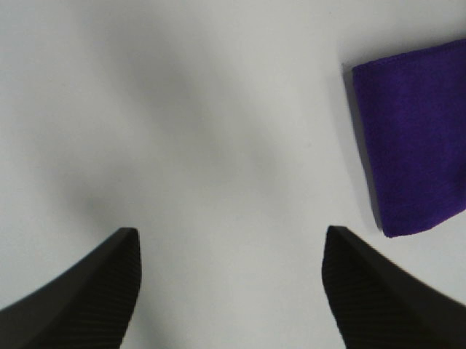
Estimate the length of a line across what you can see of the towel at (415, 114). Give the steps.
Actual size ≈ 13.1 cm
Endpoints: (403, 53), (437, 224)
Apparent size = √((437 − 403)² + (224 − 53)²) = 174 px
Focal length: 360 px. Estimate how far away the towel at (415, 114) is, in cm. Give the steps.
Distance from the camera = focal length × actual size ÷ apparent size = 360 × 13.1 ÷ 174 = 27.1 cm
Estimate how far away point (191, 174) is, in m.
0.246
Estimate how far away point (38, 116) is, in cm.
22.9
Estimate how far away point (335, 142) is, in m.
0.266
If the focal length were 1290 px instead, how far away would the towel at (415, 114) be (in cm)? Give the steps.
Distance from the camera = focal length × actual size ÷ apparent size = 1290 × 13.1 ÷ 174 = 97.1 cm
